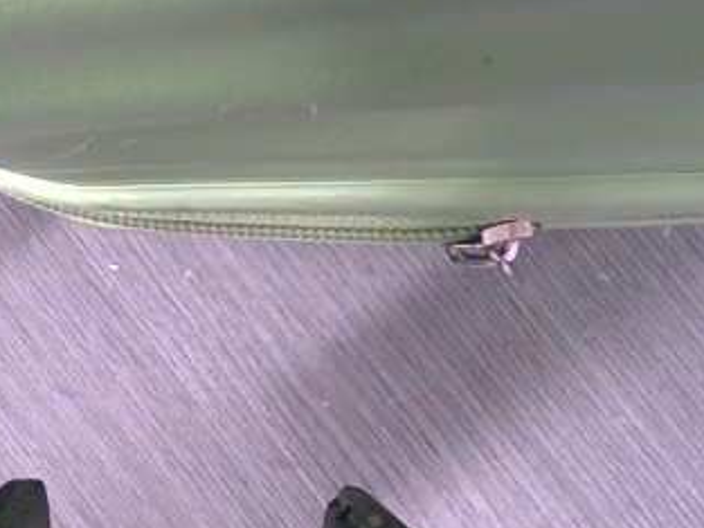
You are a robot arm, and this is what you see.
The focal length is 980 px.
Q: How far back from the lens is the surface at x=138, y=304? Spell it out.
A: twenty-nine centimetres
Q: I want to know how far the surface at x=394, y=264 is from the camera. Spell it out.
A: twenty-nine centimetres
Q: How far is the surface at x=178, y=419 from the surface at x=394, y=264? Spell it out.
A: eight centimetres
Q: Is the surface at x=109, y=452 less than 10 centimetres from the camera? (yes/no)
A: no
Q: How far off is the surface at x=673, y=410 from whoever took this picture? Spell it out.
A: twenty-eight centimetres
Q: Estimate the distance between the camera and the surface at x=178, y=419. Spell it out.
A: twenty-nine centimetres
Q: In this picture, how far from the camera is the surface at x=25, y=212? Spell it out.
A: thirty centimetres
Q: Tell me the distance between the camera and the surface at x=95, y=461. Spell it out.
A: thirty centimetres
